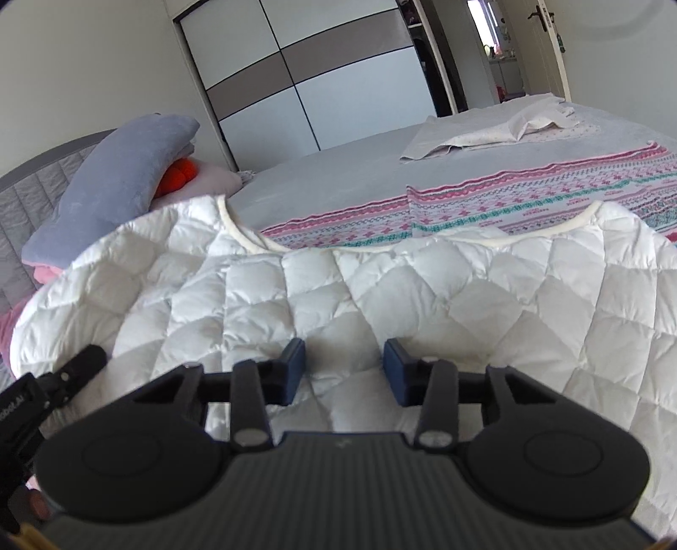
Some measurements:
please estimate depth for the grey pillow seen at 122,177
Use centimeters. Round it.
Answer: 81 centimeters
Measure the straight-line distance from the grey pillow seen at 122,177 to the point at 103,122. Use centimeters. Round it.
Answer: 92 centimeters
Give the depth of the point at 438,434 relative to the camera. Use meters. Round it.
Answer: 0.06 meters
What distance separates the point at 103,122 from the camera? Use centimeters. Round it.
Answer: 123 centimeters
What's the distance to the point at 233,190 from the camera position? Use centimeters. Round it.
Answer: 128 centimeters
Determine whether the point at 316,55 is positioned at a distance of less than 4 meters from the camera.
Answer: Yes
